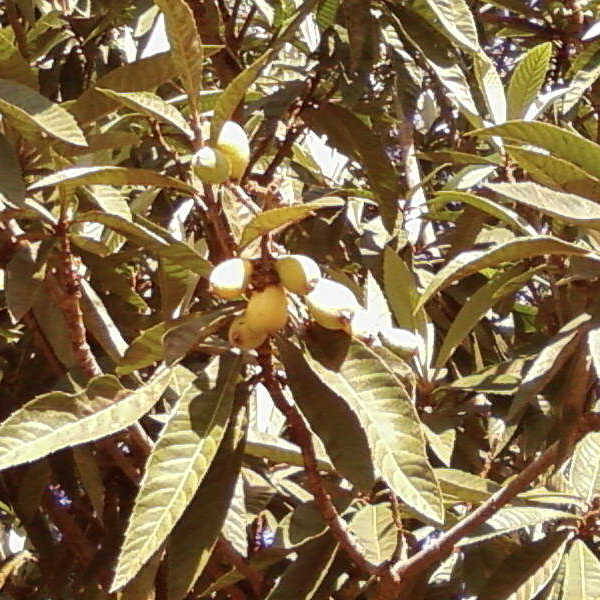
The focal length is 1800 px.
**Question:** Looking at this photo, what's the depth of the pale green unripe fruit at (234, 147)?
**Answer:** Approximately 4.2 ft.

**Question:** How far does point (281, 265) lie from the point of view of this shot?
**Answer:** Approximately 4.0 ft.

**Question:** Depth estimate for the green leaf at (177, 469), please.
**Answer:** Approximately 4.0 ft.

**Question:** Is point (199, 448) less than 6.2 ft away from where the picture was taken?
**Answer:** Yes.

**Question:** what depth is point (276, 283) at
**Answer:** Approximately 4.1 ft.

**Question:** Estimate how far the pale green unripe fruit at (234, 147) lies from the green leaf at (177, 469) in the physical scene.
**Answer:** Approximately 0.8 ft.

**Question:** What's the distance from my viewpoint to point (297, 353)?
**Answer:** Approximately 4.3 ft.

